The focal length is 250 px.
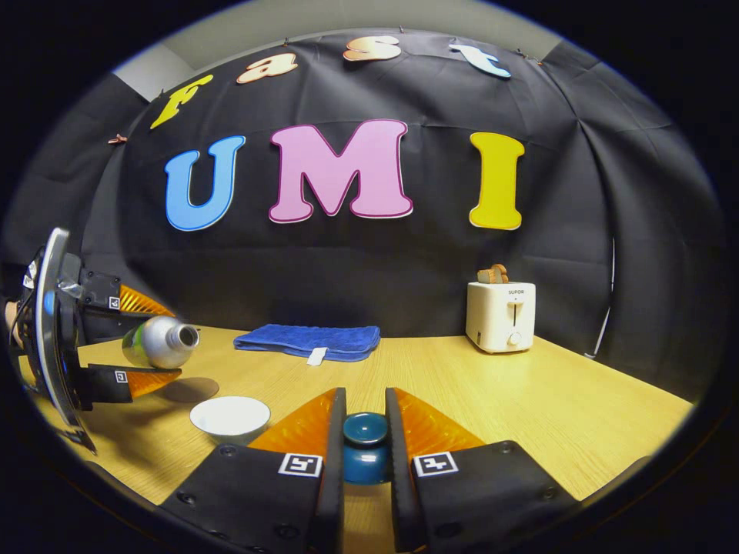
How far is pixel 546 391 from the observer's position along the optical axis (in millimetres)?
257

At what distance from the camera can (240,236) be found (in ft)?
2.108

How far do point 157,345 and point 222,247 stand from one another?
1.819 feet

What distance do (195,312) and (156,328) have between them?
64.0cm

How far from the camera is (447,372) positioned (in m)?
0.397

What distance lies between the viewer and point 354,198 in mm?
601

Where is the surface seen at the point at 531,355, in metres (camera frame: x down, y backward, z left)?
(0.184, -0.415, -0.344)

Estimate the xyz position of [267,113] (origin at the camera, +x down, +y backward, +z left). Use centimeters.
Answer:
(-59.3, -56.8, 31.7)

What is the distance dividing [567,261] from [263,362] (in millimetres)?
837

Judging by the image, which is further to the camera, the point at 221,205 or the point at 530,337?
the point at 221,205

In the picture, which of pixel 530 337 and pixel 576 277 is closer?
pixel 530 337

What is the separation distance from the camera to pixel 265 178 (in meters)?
0.608

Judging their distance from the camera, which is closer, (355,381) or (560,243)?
(355,381)

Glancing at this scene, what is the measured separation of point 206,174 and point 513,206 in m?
0.923

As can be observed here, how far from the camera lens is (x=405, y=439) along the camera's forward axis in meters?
0.078

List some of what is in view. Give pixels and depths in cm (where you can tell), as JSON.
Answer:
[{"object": "wooden table", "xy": [501, 400], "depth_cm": 26.6}, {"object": "lid", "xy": [364, 448], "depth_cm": 8.3}, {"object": "toaster", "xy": [500, 316], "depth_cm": 43.8}, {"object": "open white cup", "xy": [230, 416]}, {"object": "bottle", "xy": [160, 343], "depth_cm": 18.1}, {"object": "folded blue towel", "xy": [309, 341], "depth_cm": 57.3}]

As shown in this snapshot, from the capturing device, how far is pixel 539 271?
22.05 inches

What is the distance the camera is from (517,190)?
1.774ft
